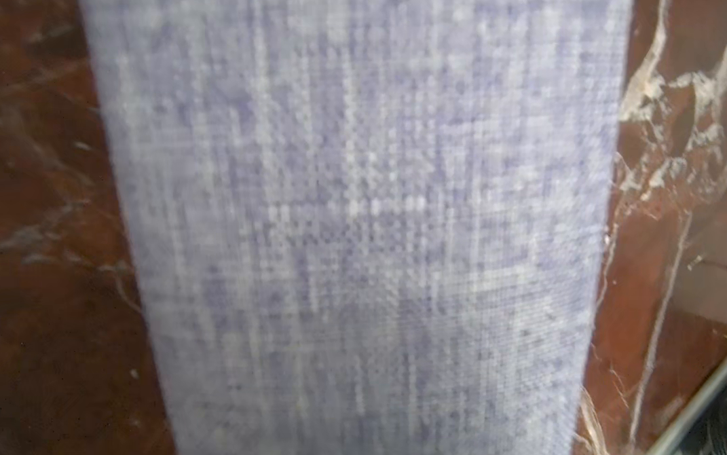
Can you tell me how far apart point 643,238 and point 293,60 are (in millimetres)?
199

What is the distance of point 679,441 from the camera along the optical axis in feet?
0.816

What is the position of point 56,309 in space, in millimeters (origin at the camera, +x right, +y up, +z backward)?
(-61, -16, -94)

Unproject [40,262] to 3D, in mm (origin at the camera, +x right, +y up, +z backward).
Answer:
(-62, -7, -92)

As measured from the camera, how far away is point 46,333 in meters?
0.094

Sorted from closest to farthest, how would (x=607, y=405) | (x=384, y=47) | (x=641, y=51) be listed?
1. (x=384, y=47)
2. (x=641, y=51)
3. (x=607, y=405)

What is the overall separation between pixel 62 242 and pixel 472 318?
81mm

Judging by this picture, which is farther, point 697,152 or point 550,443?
point 697,152

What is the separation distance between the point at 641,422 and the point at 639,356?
0.040m

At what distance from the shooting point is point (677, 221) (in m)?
0.210

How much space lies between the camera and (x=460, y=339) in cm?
6.2

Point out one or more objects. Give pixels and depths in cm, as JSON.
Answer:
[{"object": "case", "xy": [351, 206], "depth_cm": 5.6}]

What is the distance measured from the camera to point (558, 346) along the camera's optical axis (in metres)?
0.066

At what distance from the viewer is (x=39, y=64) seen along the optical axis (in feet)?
0.289

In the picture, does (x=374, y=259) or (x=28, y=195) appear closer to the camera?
(x=374, y=259)

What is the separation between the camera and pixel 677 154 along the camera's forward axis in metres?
0.202

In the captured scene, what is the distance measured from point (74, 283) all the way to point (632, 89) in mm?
194

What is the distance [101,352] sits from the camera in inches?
3.89
